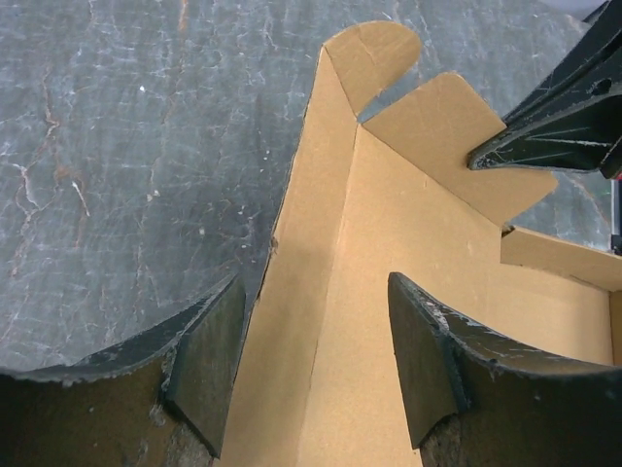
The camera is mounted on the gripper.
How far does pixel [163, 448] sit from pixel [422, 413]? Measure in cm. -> 6.3 cm
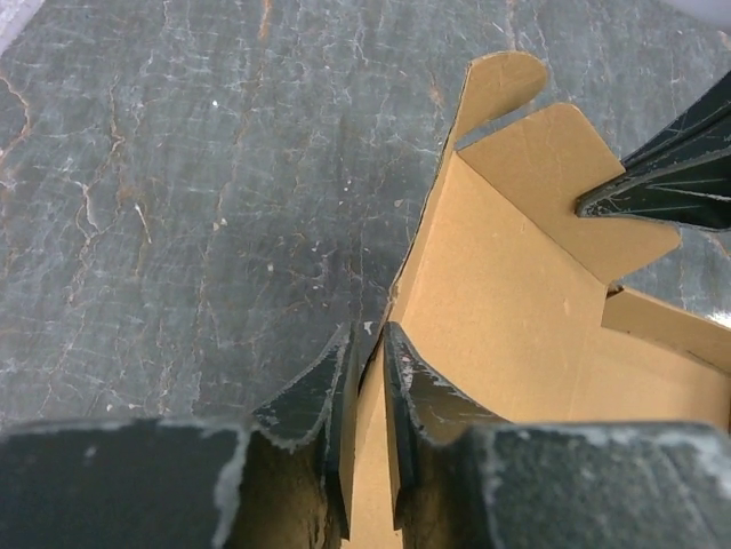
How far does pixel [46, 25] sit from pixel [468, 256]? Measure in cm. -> 39.2 cm
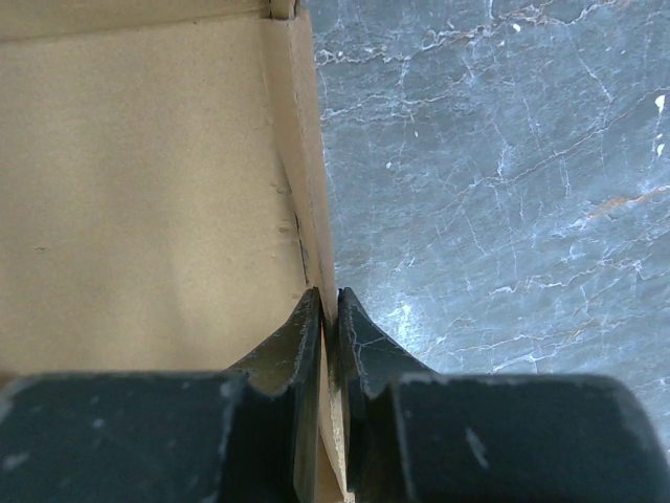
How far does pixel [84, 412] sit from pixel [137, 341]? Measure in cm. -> 16.0 cm
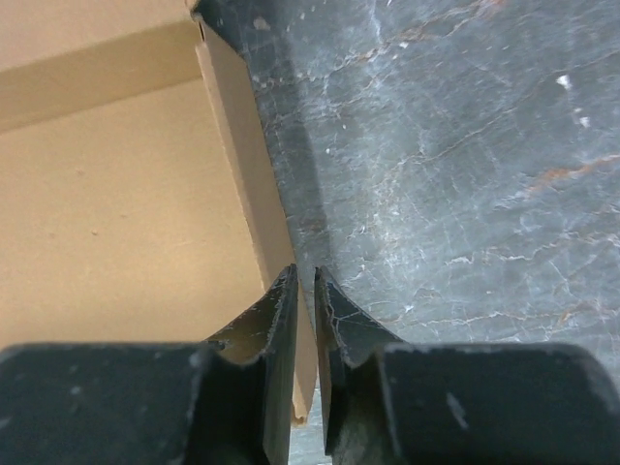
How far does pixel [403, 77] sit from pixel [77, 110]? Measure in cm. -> 18.4 cm
